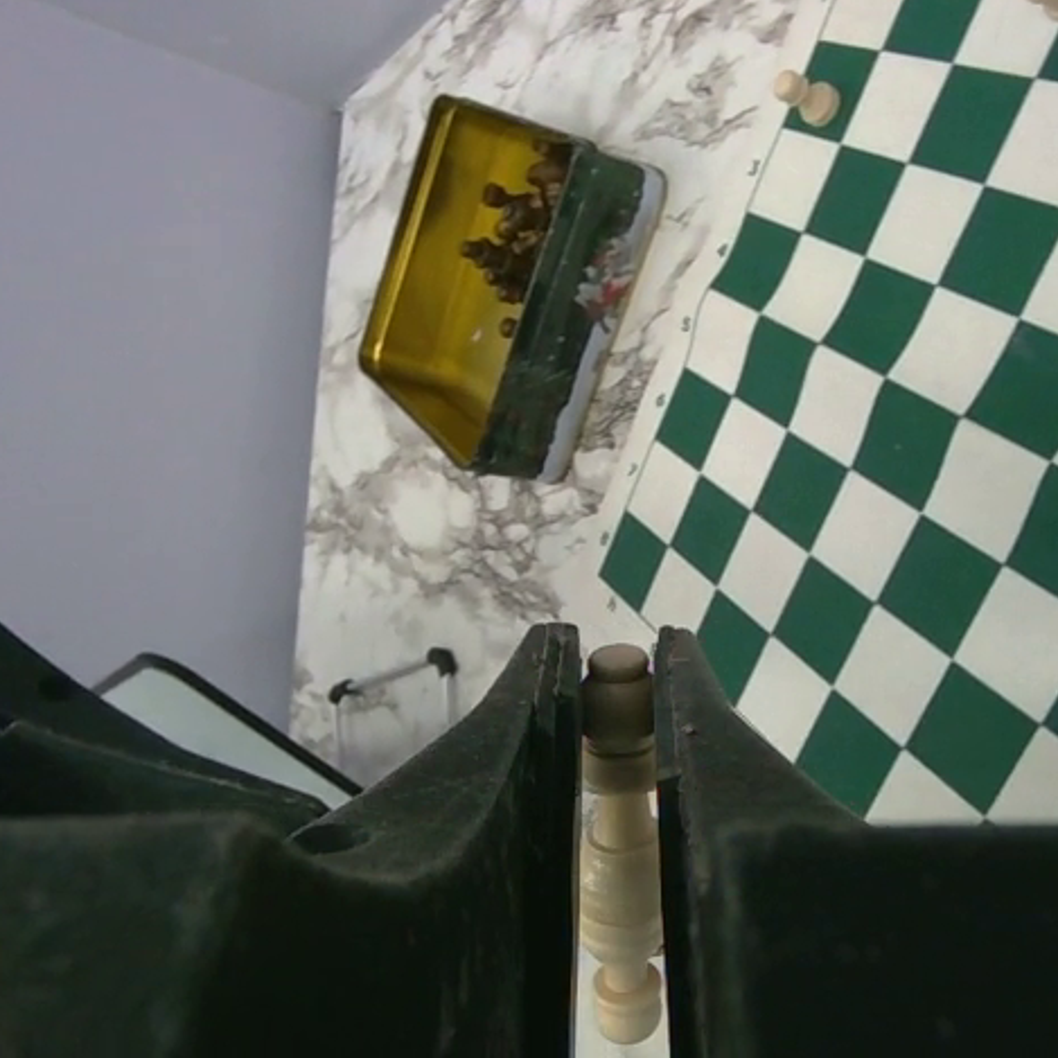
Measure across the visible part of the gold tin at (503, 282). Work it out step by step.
Actual size ≈ 17.2 cm
Edge pixels: (446, 449), (555, 131)
Size in the image = √((555 - 446)² + (449 - 131)²) = 336 px
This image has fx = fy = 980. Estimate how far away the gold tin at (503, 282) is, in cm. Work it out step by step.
Distance = focal length · actual size / size in the image = 980 · 17.2 / 336 = 50.2 cm
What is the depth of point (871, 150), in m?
0.380
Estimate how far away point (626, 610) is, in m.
0.466
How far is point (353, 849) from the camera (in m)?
0.068
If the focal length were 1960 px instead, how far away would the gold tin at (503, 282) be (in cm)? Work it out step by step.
Distance = focal length · actual size / size in the image = 1960 · 17.2 / 336 = 100.3 cm
